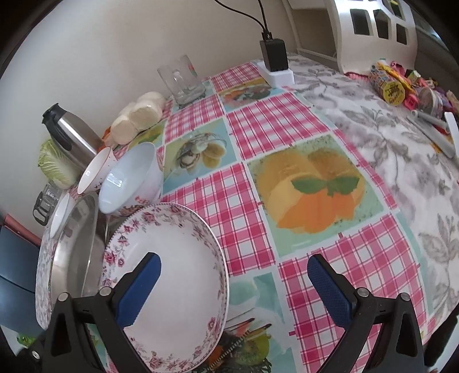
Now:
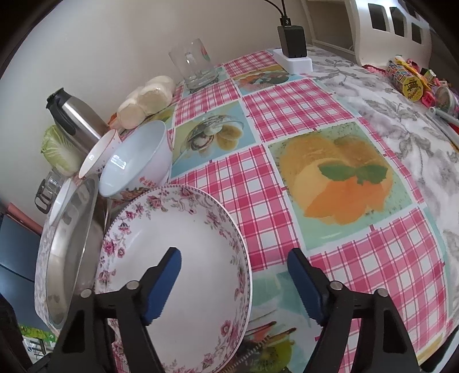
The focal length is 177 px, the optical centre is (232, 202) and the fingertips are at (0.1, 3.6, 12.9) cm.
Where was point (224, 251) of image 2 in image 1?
[208, 258]
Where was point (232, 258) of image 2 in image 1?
[215, 265]
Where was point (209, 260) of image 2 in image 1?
[196, 266]
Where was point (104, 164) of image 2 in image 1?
[102, 181]
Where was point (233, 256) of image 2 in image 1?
[215, 263]
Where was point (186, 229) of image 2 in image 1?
[177, 240]
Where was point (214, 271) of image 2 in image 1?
[200, 276]
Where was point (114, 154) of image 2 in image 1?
[110, 173]
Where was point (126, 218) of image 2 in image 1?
[124, 232]
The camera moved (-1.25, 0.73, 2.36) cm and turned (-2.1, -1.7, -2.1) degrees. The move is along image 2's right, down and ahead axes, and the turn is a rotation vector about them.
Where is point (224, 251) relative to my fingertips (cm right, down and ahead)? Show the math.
Same point in image 1: (208, 258)
Lens distortion: too large to triangulate
Depth ~ 13.0 cm
Right of the camera = (x - centre x) * depth / focal length = (224 - 232) * 13.0 / 177 = -0.6 cm
Down from the camera = (y - centre y) * depth / focal length = (251 - 202) * 13.0 / 177 = 3.6 cm
From the fingertips = (right, down, depth) - fingertips = (-0.6, 3.6, 13.0) - (0.1, 3.6, 12.9) = (-0.7, 0.0, 0.1) cm
Would closing now pinch that exact spot? yes
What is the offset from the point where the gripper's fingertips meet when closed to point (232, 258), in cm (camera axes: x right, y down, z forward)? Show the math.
Same point in image 1: (215, 265)
Lens distortion: too large to triangulate
Depth ~ 12.2 cm
Right of the camera = (x - centre x) * depth / focal length = (232 - 232) * 12.2 / 177 = 0.0 cm
Down from the camera = (y - centre y) * depth / focal length = (258 - 202) * 12.2 / 177 = 3.9 cm
From the fingertips = (right, down, depth) - fingertips = (0.0, 3.9, 12.2) - (0.1, 3.6, 12.9) = (-0.1, 0.3, -0.7) cm
Would closing now pinch that exact spot? yes
